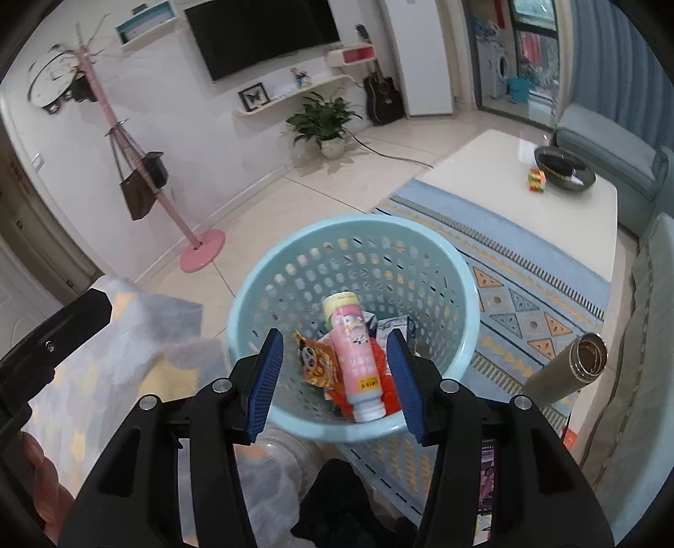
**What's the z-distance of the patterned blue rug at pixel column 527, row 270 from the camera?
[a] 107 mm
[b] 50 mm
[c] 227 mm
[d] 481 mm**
d

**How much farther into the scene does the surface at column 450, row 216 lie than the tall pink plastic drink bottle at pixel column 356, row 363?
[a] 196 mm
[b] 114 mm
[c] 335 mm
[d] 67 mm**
c

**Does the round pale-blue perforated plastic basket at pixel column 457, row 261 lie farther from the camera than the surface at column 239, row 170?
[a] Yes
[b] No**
b

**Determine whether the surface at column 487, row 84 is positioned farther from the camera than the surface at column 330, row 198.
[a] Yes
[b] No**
a

